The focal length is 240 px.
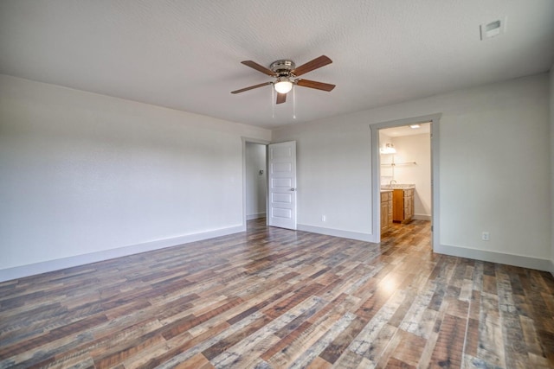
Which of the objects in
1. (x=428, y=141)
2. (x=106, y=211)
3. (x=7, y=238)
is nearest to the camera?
(x=7, y=238)

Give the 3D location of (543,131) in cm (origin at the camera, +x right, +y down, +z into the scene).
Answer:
(346, -69, 310)

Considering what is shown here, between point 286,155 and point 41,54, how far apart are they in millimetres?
4382

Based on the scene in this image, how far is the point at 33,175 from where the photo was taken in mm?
3164

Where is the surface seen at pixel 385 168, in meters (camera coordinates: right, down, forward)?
(3.43, -0.49, 7.52)

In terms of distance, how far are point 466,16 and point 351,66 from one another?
1079 mm

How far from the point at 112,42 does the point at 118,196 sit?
2.41 meters

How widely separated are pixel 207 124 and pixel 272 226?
300cm

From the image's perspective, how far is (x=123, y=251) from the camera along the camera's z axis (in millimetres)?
3877

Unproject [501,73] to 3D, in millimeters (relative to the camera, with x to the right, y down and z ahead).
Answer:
(2899, -1430, 3076)

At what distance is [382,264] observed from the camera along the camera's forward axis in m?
3.39

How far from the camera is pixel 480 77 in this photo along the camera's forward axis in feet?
10.4

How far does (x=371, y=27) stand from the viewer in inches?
82.0

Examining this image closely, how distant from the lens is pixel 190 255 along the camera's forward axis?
154 inches

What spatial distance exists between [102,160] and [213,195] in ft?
6.75

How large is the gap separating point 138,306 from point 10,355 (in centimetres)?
84

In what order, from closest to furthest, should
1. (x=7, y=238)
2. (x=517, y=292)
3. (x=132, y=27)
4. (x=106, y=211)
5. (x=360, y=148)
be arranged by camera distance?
(x=132, y=27)
(x=517, y=292)
(x=7, y=238)
(x=106, y=211)
(x=360, y=148)

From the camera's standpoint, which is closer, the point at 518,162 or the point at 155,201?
the point at 518,162

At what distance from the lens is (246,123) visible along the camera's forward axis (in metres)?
5.57

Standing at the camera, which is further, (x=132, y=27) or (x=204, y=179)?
(x=204, y=179)

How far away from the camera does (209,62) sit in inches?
105

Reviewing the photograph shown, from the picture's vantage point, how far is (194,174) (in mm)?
4816

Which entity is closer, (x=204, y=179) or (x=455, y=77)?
(x=455, y=77)
